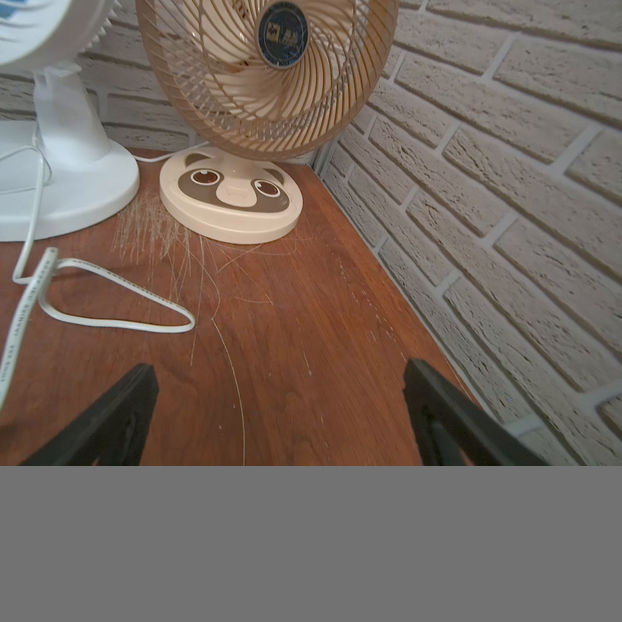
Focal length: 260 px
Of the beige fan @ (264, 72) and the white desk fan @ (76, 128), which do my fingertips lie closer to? The beige fan
